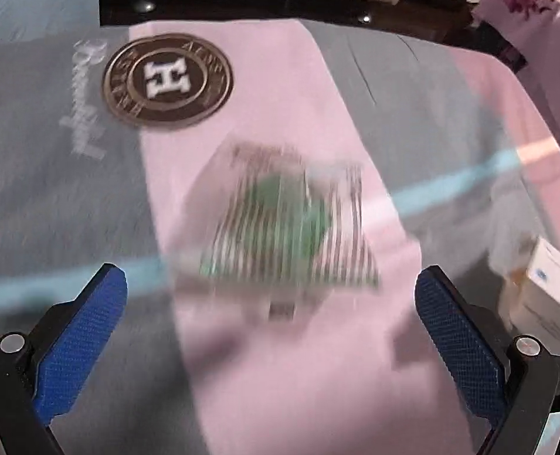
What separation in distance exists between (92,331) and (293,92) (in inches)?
7.36

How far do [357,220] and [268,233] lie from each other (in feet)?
0.17

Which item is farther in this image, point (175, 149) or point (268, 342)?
point (175, 149)

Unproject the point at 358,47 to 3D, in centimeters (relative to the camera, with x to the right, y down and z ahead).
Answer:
(6.4, -14.0, 25.5)

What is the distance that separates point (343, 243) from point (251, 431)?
10.5cm

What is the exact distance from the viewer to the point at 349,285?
0.17 m

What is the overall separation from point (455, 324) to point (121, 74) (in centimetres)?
21.7

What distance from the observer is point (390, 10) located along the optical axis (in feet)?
3.86

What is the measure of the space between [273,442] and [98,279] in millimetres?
109

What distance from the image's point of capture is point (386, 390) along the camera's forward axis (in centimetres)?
16.7

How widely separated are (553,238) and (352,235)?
19.3 centimetres

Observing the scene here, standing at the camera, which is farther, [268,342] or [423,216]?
[423,216]

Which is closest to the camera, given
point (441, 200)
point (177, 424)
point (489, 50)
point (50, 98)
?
point (177, 424)

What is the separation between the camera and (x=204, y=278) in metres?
0.16

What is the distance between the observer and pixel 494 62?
12.59 inches

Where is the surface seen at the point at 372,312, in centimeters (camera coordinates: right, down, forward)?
(4.7, 4.5, 18.0)

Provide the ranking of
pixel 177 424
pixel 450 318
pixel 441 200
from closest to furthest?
pixel 450 318 → pixel 177 424 → pixel 441 200

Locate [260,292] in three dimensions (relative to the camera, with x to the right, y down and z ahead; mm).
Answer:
(-9, 30, 165)

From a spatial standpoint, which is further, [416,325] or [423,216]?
[423,216]

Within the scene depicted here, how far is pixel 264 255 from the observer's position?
17.5 cm

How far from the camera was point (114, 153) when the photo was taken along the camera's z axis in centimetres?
17.5

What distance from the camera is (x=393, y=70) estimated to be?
0.26 metres

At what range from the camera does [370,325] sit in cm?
17.7
